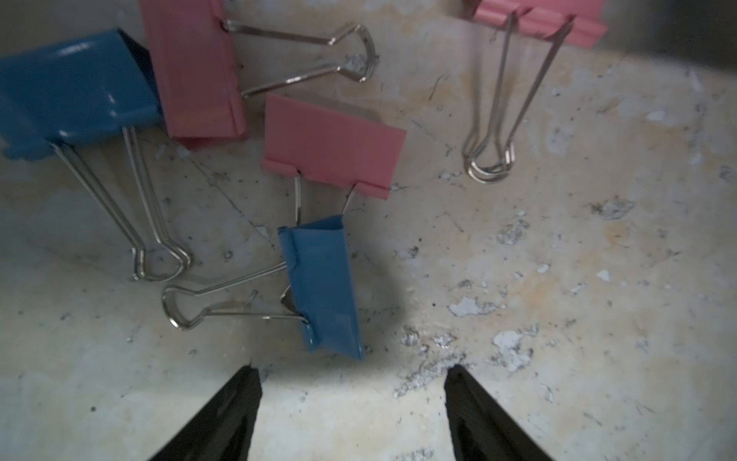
Q1. Suppose a hand presses on the camera-view right side of the pink binder clip at <187, 27> and shoves it sideways; will the pink binder clip at <187, 27> go away from the gripper or toward the gripper?
A1. Away from the gripper.

Q2. Does the right half of the photo contain more or less of the blue binder clip at <78, 88> than the left half?
A2. Less.

